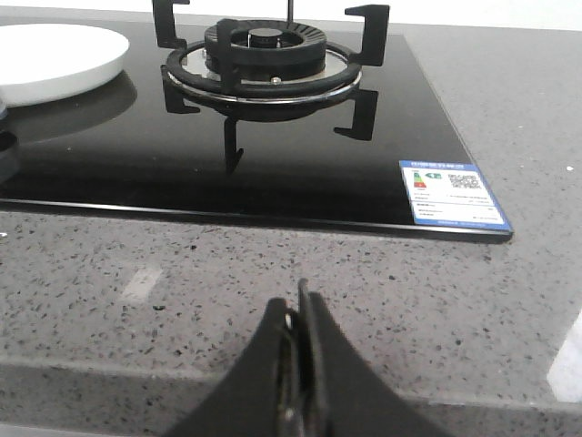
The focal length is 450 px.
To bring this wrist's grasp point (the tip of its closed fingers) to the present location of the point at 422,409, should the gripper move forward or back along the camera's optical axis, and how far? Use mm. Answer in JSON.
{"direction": "forward", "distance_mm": 31}

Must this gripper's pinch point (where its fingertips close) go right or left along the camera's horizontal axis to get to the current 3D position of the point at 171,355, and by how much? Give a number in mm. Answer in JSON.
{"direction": "left", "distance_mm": 44}

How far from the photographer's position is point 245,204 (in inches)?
9.14

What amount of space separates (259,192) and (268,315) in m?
0.14

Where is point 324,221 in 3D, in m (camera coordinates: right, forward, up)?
(0.018, 0.222, -0.007)

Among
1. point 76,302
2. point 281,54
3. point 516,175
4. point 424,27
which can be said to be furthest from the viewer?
point 424,27

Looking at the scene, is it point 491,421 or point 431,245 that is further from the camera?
point 431,245

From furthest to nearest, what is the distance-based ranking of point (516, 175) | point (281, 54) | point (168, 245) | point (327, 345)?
point (281, 54)
point (516, 175)
point (168, 245)
point (327, 345)

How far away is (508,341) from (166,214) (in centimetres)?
16.1

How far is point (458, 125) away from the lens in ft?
1.12

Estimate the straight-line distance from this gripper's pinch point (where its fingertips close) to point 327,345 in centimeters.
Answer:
3.1

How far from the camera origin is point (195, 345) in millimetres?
163

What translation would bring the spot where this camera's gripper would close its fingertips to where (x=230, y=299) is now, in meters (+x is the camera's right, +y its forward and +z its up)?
(-0.027, 0.066, -0.005)

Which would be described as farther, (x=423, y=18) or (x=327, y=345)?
(x=423, y=18)

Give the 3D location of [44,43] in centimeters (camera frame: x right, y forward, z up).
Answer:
(-23.4, 43.2, 15.7)

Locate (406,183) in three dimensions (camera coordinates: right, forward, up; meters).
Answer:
(0.067, 0.253, 0.014)

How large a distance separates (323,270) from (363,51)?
0.26 m

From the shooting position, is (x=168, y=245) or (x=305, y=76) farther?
(x=305, y=76)

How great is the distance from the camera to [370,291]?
0.620ft

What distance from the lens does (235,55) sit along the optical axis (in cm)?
36.3

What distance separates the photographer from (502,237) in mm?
217

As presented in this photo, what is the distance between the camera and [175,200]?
0.23 meters

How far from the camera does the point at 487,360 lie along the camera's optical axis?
0.533 ft

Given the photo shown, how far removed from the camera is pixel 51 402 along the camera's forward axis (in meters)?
0.15

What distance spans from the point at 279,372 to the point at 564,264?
0.602 feet

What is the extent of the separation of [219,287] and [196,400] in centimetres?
4.9

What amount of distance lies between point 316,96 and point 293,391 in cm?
29.6
